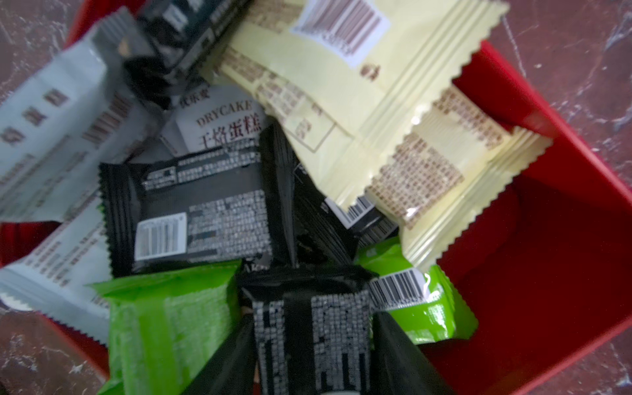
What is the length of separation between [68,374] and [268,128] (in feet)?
0.95

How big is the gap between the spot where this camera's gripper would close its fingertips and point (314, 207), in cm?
4.6

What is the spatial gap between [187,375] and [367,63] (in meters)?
0.12

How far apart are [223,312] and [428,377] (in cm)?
7.2

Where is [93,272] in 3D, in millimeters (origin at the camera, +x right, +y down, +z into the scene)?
(-105, 34, 105)

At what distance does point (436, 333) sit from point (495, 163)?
6.7 centimetres

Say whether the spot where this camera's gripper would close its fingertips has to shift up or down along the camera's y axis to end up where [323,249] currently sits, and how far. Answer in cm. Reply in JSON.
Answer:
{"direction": "up", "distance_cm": 2.9}

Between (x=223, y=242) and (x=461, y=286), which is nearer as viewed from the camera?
(x=223, y=242)

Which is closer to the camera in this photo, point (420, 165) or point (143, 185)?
point (420, 165)

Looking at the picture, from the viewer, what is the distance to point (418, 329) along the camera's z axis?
0.09m

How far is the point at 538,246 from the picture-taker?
0.10m

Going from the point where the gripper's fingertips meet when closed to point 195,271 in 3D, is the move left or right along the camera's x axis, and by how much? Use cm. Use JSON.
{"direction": "left", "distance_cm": 4.7}

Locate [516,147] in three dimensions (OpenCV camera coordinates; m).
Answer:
(0.062, -0.014, 0.068)

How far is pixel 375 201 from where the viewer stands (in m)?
0.08

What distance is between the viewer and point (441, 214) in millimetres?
74

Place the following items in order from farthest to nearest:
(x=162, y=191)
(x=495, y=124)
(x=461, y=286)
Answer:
(x=461, y=286) > (x=162, y=191) > (x=495, y=124)

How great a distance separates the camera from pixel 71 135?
77 millimetres

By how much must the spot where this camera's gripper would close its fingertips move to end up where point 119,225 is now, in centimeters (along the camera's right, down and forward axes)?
(-8.4, -3.9, 0.0)

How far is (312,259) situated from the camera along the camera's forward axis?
97mm

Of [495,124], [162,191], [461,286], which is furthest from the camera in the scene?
[461,286]

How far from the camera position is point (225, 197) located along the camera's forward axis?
8.4 centimetres

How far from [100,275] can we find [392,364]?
0.13 meters

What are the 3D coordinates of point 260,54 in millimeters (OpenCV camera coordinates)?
(-17, -41, 68)

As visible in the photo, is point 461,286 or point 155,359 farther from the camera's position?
point 461,286

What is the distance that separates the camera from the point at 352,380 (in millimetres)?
82

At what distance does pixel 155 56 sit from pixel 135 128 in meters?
0.05

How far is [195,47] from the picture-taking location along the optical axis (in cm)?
7.0
